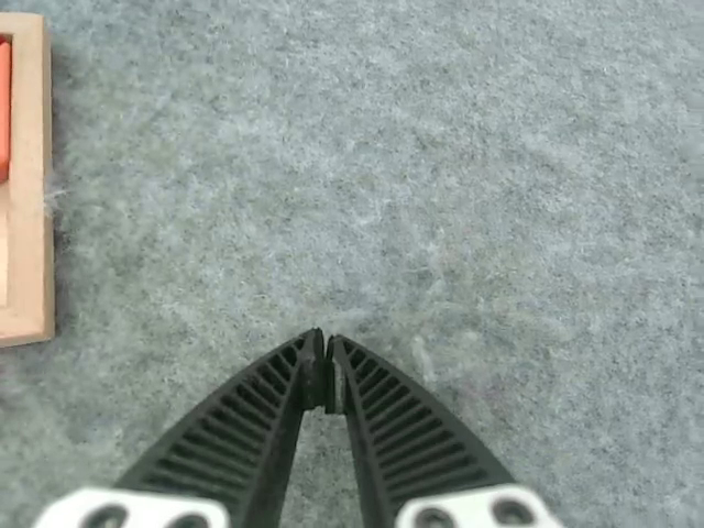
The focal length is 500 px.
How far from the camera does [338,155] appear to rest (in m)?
0.205

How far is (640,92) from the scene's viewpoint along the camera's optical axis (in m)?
0.256

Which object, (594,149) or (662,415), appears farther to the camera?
(594,149)

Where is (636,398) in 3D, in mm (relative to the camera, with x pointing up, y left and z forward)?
(-54, -111, 193)

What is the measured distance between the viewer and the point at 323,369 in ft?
0.423

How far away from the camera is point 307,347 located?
0.125 meters

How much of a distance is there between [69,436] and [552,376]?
164 mm

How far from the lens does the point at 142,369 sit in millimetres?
159

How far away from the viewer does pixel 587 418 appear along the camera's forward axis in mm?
185

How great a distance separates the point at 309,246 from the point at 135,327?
0.214 ft

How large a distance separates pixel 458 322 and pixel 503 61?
0.449 ft

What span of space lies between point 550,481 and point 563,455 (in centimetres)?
1.0

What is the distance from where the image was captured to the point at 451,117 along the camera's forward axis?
225 mm

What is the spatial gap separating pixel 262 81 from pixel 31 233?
0.105m

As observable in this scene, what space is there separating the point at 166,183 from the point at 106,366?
68 mm

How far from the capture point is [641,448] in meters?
0.185

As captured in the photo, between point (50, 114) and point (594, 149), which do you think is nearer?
point (50, 114)

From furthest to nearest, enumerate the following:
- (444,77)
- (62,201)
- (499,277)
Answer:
(444,77), (499,277), (62,201)

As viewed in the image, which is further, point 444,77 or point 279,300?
point 444,77

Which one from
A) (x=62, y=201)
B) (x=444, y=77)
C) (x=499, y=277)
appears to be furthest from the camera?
(x=444, y=77)

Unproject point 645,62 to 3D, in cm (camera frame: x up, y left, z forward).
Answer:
(10.4, -15.8, 26.6)

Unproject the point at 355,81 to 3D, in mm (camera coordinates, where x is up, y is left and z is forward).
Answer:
(78, -4, 220)

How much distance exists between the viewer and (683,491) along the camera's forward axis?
183 mm
